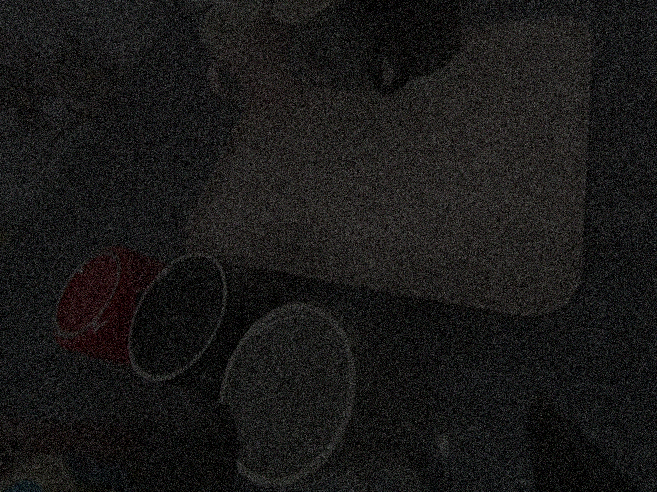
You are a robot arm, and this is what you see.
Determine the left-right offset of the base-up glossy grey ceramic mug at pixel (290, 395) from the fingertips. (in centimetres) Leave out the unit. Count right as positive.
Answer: -4.1
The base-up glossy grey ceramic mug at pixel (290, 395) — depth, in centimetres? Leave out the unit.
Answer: 17.7
